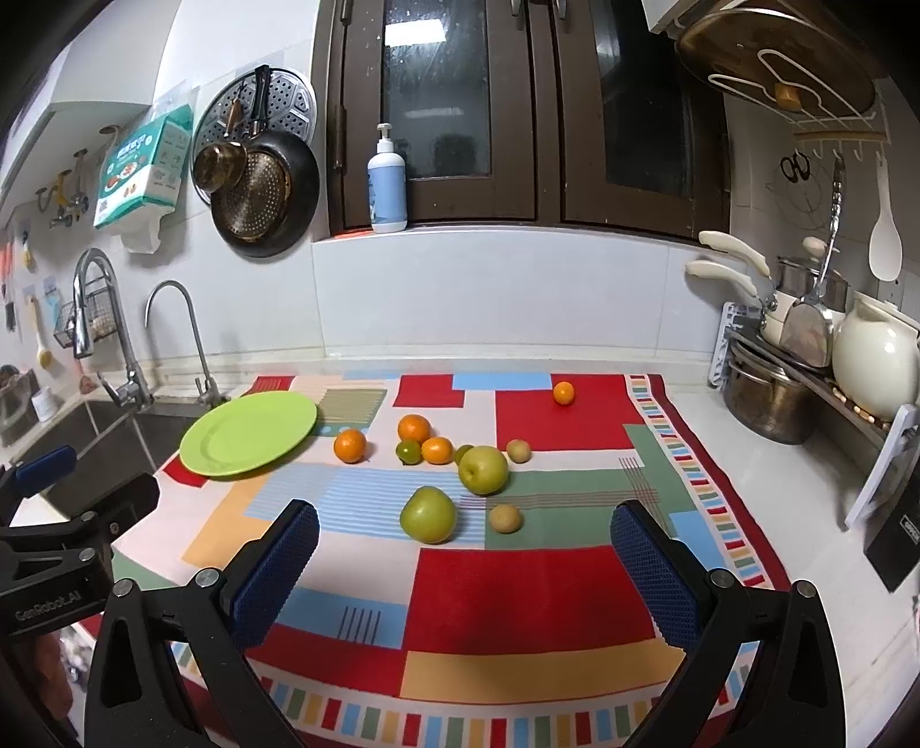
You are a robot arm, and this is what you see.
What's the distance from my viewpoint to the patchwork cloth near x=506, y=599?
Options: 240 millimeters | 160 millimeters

240 millimeters

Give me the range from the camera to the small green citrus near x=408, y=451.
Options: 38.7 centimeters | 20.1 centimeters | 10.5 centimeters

38.7 centimeters

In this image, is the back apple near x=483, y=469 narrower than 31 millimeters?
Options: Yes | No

No

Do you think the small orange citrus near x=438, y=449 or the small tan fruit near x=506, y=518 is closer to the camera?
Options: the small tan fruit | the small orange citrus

the small tan fruit

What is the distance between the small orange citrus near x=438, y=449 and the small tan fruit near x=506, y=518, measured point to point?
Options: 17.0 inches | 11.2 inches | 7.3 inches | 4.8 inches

4.8 inches

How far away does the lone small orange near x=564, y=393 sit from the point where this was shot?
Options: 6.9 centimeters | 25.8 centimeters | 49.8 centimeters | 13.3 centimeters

49.8 centimeters

